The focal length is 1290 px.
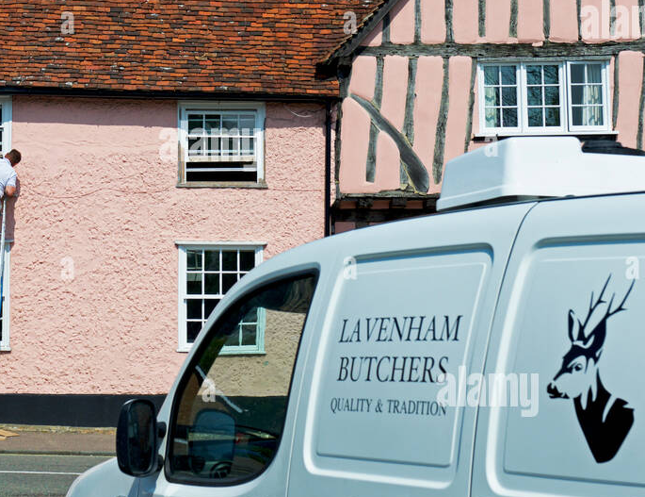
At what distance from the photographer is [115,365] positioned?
19.1 metres

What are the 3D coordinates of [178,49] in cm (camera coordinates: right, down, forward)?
(-222, -307, 1973)

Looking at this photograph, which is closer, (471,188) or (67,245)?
(471,188)

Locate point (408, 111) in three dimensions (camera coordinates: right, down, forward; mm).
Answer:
(1279, -2047, 19409)

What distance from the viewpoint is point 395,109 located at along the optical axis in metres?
19.4

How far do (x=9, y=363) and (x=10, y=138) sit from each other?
11.0 feet

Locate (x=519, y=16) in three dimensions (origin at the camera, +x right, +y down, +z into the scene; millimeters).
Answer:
(2940, -3473, 19490)

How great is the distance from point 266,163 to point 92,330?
3.63 metres

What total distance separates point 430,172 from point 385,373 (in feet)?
50.5

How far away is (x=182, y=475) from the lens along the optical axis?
190 inches

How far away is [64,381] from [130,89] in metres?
4.44

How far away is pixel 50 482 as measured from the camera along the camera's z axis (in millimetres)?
12767

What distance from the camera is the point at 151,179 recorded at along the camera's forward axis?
19.3 metres

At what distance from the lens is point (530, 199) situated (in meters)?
3.80

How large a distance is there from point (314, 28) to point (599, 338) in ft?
58.1

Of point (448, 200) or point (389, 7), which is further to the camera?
point (389, 7)

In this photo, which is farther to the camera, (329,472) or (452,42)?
(452,42)

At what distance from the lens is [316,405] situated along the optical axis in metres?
4.26

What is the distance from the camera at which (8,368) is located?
61.9 ft

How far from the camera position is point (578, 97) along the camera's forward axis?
1983cm

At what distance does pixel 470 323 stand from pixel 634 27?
16.8 m
